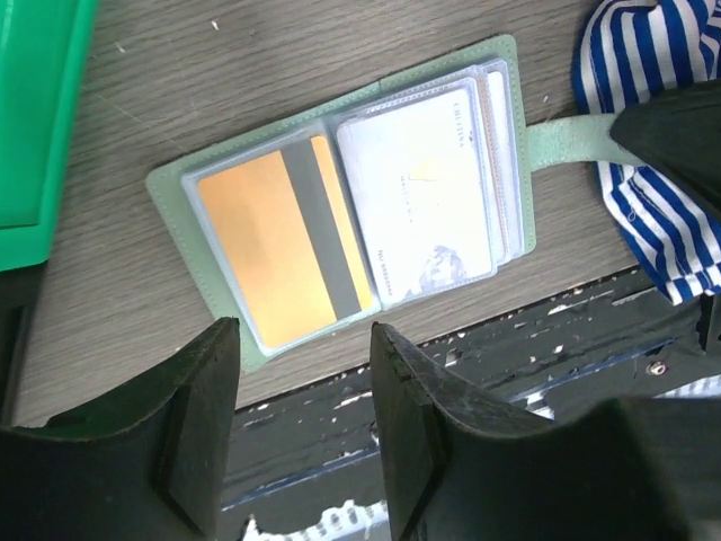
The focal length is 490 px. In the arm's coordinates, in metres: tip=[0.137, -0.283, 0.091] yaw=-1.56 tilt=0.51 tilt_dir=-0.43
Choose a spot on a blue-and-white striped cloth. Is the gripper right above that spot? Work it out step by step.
Blue-and-white striped cloth: pixel (667, 44)
Spot straight below the gripper: (269, 256)
Error right in the picture ≈ 0.149 m
Error up in the picture ≈ 0.082 m
Picture right, in the arm's axes = (cos(yaw), sin(yaw)) = (cos(-1.56), sin(-1.56)) = (0.011, -1.000)
Picture up, in the arm's axes = (-sin(yaw), cos(yaw)) = (1.000, 0.011)
Move = error right × picture right + error up × picture up = 0.149 × (0.011, -1.000) + 0.082 × (1.000, 0.011) = (0.084, -0.148) m
Target = tip + move = (0.137, -0.283) + (0.084, -0.148) = (0.221, -0.431) m
Distance to move = √(0.084² + (-0.148)²) = 0.170 m
Lined up (within 0.02 m)? 0.170 ≥ 0.02, so no
